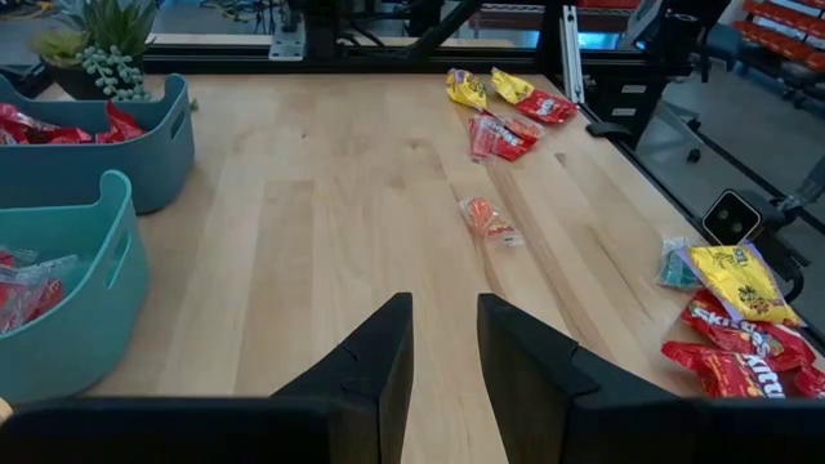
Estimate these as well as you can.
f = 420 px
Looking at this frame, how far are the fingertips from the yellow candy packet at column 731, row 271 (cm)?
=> about 33.1 cm
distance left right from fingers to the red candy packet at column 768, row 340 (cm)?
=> right: 24.6 cm
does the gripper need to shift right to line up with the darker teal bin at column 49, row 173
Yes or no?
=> no
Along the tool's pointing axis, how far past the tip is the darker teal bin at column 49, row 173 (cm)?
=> about 21.6 cm
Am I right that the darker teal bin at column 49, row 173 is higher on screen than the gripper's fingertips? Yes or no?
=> yes
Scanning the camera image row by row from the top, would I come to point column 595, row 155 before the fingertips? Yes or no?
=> yes
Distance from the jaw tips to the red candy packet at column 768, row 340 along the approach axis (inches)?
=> about 6.3 in
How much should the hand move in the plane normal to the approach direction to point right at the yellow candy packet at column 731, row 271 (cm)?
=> right: 24.3 cm and down: 8.5 cm
